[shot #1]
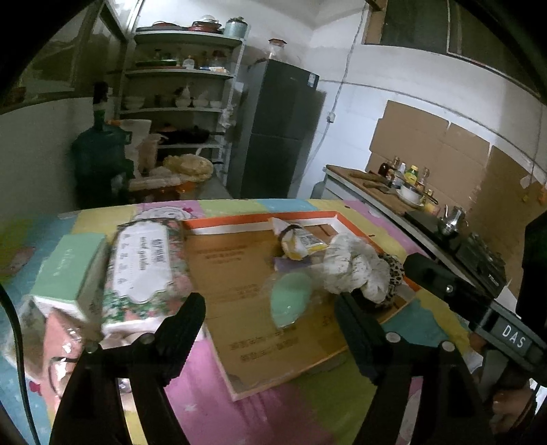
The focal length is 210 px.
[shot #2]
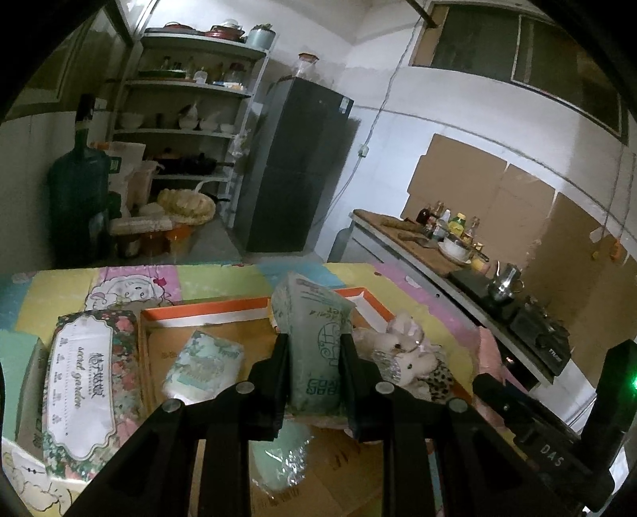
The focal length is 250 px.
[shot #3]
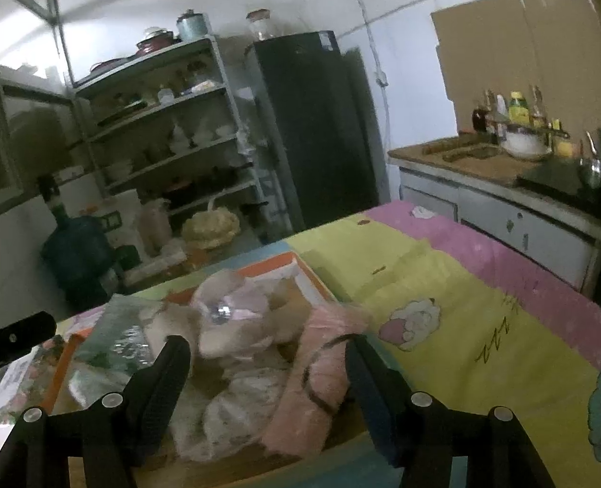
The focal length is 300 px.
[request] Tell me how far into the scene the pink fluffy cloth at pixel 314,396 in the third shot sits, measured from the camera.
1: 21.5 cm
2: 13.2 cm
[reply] 2
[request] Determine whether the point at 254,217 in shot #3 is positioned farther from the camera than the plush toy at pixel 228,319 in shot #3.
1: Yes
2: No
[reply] 1
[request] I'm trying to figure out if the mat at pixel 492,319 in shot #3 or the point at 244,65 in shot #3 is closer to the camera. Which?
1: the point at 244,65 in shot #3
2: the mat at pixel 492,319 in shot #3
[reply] 2
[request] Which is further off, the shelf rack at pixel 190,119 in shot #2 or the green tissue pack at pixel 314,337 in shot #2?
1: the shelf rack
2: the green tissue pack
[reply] 1
